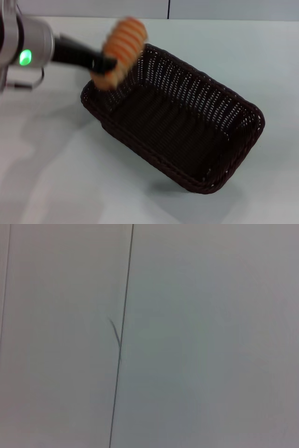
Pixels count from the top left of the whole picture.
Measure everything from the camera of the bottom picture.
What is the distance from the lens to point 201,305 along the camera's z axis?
20.37 inches

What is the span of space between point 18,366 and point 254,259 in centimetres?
62.9

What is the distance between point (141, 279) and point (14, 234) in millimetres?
422

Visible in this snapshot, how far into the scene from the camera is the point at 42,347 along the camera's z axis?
2.341ft

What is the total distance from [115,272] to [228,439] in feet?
1.293

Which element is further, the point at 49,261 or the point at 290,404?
the point at 49,261

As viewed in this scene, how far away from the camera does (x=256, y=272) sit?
0.475 meters

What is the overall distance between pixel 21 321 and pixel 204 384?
1.681 feet

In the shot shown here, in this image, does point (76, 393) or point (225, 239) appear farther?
point (76, 393)

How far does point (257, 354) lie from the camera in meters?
0.475

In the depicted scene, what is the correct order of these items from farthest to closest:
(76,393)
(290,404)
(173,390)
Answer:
(76,393) > (173,390) > (290,404)

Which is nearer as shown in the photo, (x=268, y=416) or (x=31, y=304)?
(x=268, y=416)

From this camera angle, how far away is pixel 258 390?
18.66 inches

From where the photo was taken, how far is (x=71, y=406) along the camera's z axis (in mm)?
669

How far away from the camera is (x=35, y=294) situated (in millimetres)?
723

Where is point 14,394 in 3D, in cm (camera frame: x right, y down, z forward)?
(-37.0, 15.5, 76.6)

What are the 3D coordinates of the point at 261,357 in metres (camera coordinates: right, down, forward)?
(0.181, 0.035, 0.471)

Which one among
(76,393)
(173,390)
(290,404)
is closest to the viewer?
(290,404)

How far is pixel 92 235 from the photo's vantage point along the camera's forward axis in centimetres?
63.3

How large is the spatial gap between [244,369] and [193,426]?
14.3cm

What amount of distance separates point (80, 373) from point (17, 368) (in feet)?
0.718

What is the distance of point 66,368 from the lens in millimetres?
675

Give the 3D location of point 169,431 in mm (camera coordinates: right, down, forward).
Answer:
(33, 184, 548)
